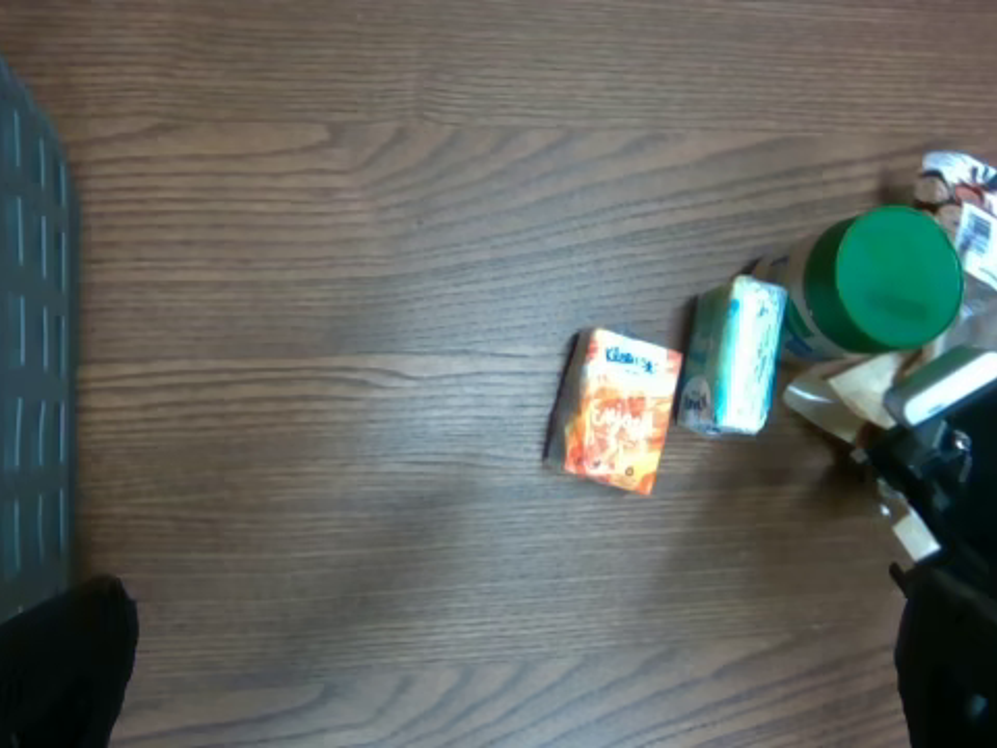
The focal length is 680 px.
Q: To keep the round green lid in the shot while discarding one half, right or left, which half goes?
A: Left
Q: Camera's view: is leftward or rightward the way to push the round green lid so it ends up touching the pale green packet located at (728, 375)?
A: Leftward
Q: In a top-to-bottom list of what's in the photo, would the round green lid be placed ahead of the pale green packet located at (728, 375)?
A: Yes
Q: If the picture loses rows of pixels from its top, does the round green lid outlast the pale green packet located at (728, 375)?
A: No
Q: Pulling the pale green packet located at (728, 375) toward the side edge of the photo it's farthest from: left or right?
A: Left
